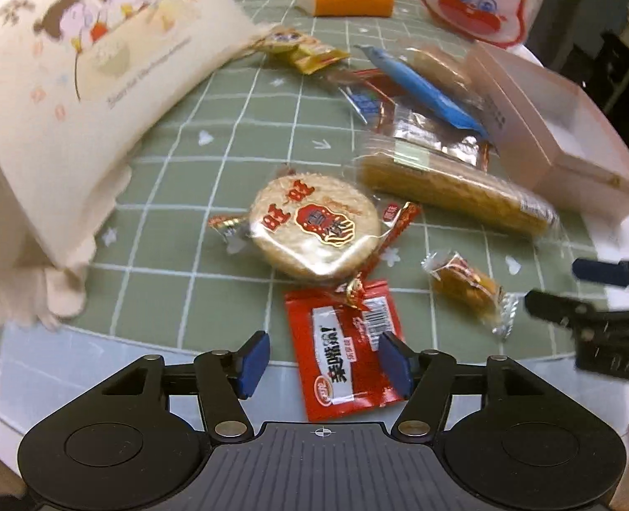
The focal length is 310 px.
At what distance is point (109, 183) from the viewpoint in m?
0.204

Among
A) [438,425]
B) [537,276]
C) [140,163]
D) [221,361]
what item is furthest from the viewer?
[140,163]

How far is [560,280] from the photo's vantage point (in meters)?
0.198

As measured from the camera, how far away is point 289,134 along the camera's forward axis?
0.806 feet

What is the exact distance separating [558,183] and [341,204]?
19.8cm

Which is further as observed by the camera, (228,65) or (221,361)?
(228,65)

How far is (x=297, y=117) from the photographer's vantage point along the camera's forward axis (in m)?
0.259

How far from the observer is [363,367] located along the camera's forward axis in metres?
0.158

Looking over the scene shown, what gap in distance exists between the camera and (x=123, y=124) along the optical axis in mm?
202

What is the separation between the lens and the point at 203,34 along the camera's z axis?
254 millimetres

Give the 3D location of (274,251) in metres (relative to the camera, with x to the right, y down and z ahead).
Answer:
(-0.022, -0.002, 0.168)

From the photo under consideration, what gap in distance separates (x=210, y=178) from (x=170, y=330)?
114 millimetres

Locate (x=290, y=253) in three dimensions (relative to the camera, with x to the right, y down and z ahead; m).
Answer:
(-0.013, -0.001, 0.167)

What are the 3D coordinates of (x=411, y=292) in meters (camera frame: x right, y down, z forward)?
(0.061, 0.023, 0.188)

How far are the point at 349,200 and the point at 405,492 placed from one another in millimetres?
166

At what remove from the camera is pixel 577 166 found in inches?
7.27

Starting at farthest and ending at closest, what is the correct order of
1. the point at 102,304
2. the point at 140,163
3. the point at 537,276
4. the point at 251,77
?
the point at 251,77 → the point at 140,163 → the point at 537,276 → the point at 102,304

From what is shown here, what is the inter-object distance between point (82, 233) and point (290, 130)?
18.6cm

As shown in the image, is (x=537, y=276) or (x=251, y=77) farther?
(x=251, y=77)

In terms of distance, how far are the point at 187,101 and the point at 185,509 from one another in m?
0.323

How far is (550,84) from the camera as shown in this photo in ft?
0.927

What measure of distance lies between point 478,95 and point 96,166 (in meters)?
0.358
